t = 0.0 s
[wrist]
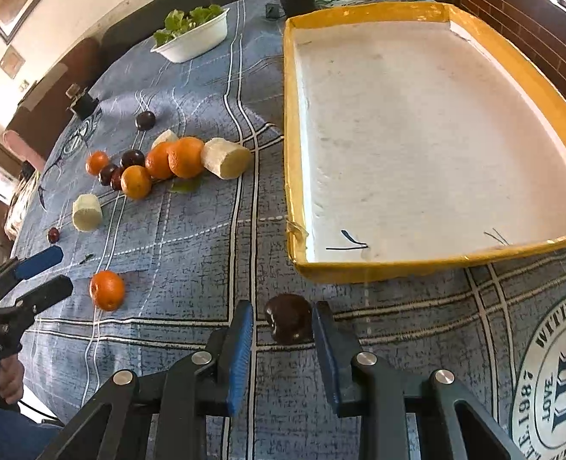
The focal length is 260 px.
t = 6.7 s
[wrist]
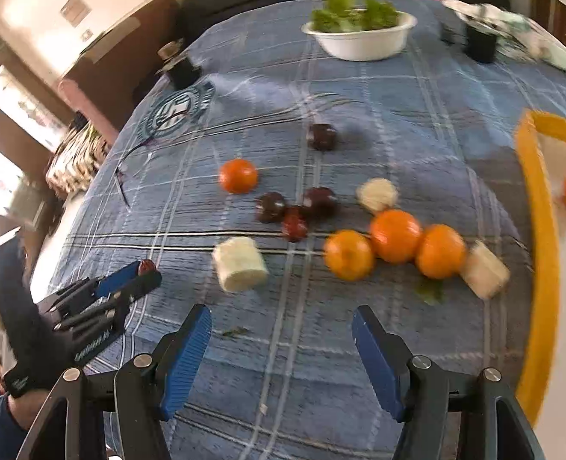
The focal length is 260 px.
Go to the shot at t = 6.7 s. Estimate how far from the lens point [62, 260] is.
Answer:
12.4 inches
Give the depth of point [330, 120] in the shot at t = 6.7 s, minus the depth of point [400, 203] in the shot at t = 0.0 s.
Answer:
3.7 inches
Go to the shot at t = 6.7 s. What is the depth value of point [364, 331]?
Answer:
3.8 inches
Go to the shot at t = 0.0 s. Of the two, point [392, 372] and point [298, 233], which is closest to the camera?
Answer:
point [392, 372]
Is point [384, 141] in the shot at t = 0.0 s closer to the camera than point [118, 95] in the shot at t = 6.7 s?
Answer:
yes
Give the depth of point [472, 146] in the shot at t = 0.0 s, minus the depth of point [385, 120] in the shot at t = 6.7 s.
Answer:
-2.2 inches
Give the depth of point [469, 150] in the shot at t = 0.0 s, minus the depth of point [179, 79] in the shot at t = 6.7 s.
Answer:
-9.9 inches
